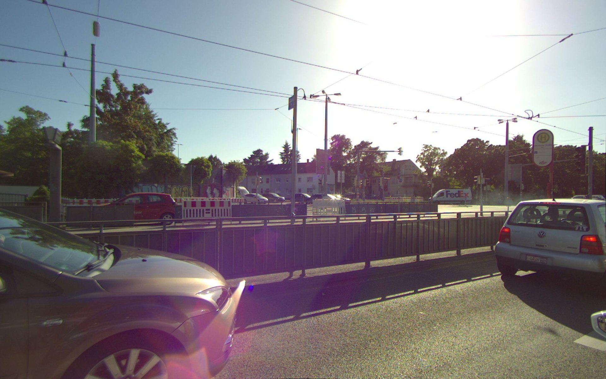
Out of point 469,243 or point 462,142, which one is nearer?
point 469,243

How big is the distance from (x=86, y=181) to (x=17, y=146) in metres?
24.1

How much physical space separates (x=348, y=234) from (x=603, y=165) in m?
103

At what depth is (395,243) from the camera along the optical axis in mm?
6246

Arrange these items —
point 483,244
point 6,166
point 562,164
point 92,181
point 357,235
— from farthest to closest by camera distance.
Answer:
point 562,164 > point 6,166 > point 92,181 > point 483,244 > point 357,235

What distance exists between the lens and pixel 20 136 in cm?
3454

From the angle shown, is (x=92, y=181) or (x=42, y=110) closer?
(x=92, y=181)

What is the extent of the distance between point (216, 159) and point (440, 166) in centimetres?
4937

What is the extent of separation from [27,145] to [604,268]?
156ft

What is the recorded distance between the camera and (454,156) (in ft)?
222

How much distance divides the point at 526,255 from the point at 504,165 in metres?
51.8

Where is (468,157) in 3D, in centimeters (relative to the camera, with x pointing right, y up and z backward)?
(3689, 734, -7006)

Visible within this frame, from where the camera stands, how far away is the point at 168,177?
2274 centimetres

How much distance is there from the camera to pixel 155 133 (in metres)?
45.4

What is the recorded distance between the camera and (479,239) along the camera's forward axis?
7867 millimetres

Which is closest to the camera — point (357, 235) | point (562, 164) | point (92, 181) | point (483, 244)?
point (357, 235)

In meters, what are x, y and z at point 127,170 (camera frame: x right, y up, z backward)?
(-11.62, 1.34, -20.36)

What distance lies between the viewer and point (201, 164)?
24.1m

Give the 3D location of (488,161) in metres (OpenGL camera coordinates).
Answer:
(36.64, 5.72, -62.02)

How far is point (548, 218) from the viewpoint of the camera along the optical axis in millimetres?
5913

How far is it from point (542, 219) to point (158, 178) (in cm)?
2218

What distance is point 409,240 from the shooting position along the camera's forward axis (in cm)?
657

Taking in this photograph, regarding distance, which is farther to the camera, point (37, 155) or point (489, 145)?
point (489, 145)
